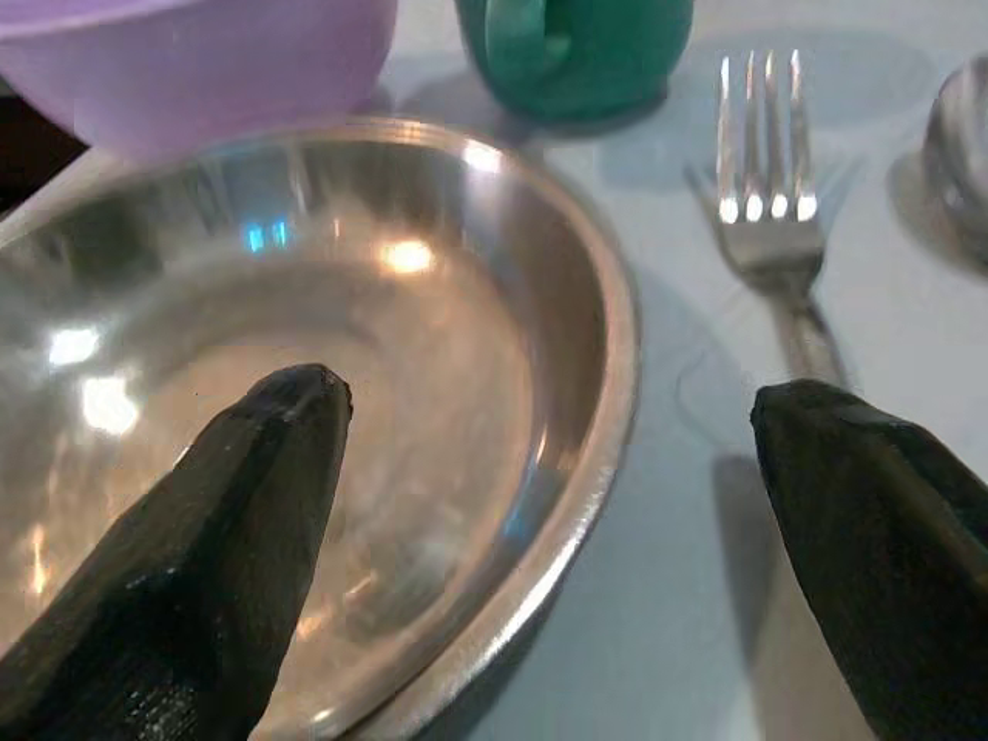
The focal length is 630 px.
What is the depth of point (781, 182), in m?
0.15
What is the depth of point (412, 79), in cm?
26.1
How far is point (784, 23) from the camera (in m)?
0.24
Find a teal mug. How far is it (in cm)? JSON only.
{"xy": [561, 60], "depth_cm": 17.8}
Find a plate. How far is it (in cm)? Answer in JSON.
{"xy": [395, 253], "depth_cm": 15.9}
